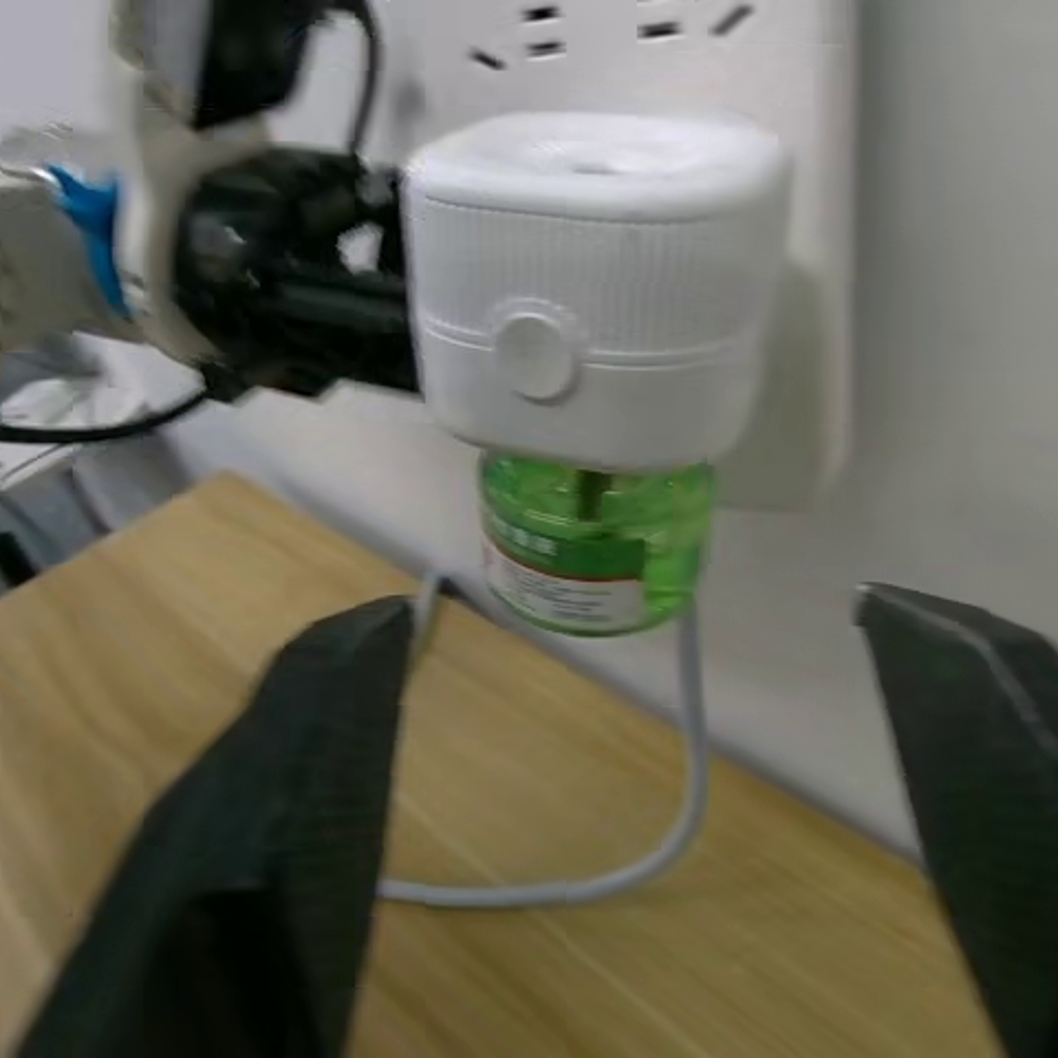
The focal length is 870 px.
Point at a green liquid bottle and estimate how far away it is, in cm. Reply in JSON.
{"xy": [594, 552], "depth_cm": 15.5}
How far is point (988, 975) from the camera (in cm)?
7.6
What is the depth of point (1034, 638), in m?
0.080
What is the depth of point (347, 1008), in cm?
7.5
